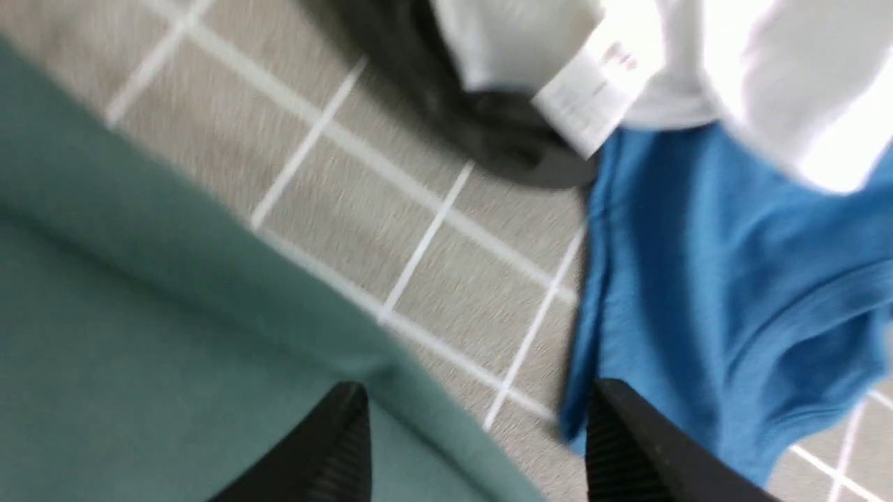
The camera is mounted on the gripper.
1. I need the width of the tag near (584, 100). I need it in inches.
Best guess: 1.4 inches.
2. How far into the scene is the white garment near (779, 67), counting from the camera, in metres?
0.202 metres from the camera.
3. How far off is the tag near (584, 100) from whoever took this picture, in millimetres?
Looks like 215 millimetres.
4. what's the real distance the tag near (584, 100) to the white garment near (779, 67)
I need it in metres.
Estimated: 0.061 metres.
